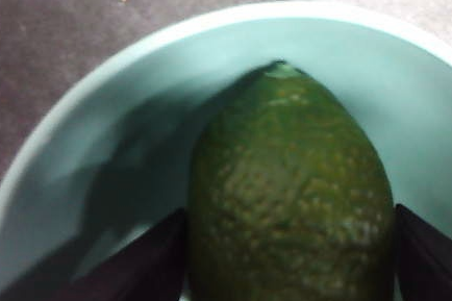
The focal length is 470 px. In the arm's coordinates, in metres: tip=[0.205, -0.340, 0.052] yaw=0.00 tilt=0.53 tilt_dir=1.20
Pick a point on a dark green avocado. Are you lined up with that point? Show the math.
Dark green avocado: at (290, 211)
Going straight down, the gripper lands at: (295, 220)
Offset right in the image ≈ -0.008 m
Offset up in the image ≈ 0.005 m
Image right, in the arm's axes = (cos(yaw), sin(yaw)) = (cos(0.00), sin(0.00)) = (1.000, 0.000)
Image up, in the arm's axes = (-sin(yaw), cos(yaw)) = (0.000, 1.000)
Move = offset right * image right + offset up * image up = -0.008 * (1.000, 0.000) + 0.005 * (0.000, 1.000) = (-0.008, 0.005) m
New position = tip + move = (0.205, -0.340) + (-0.008, 0.005) = (0.197, -0.335) m
Length of the move = sqrt((-0.008)^2 + 0.005^2) = 0.009 m
Lined up (within 0.02 m)? 0.009 < 0.02, so yes
